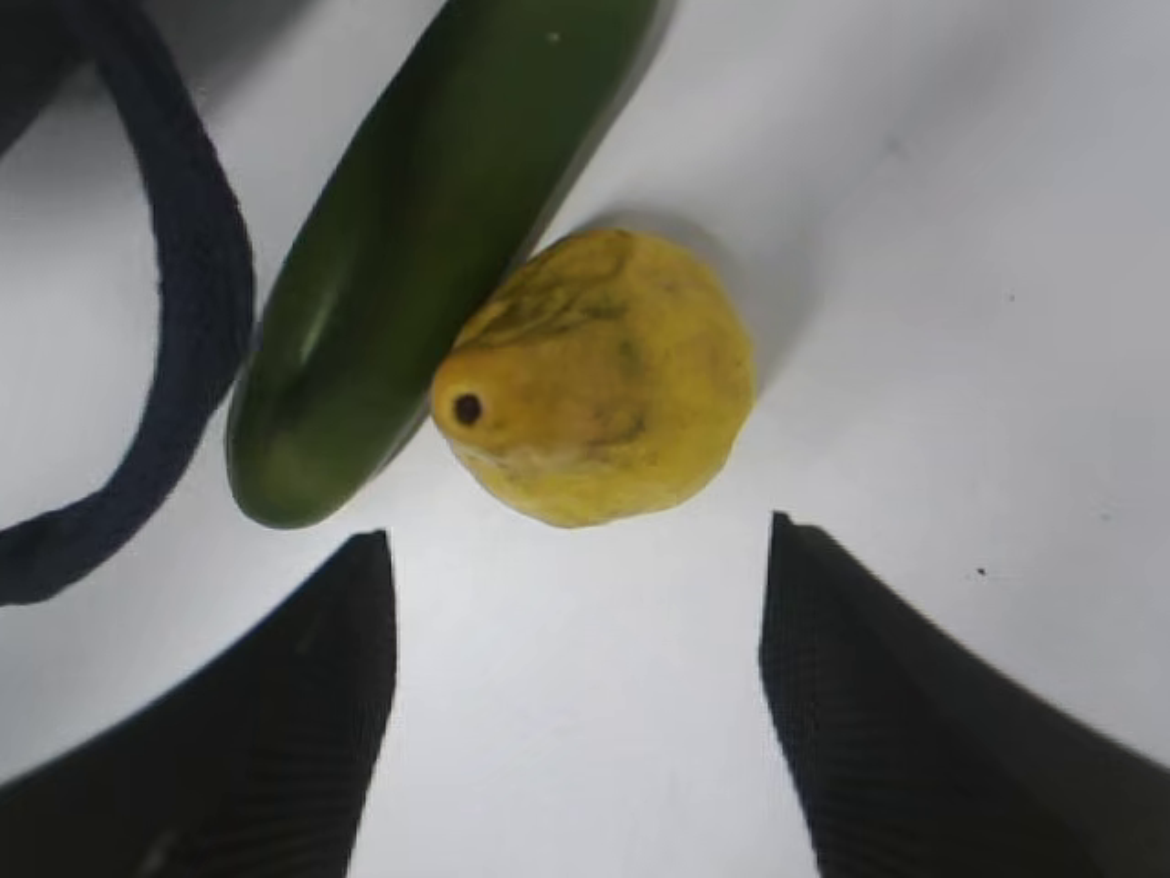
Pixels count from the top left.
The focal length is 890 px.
Teleop here, how wide is the pear so I can set the jaws?

Something like 2.8 in.

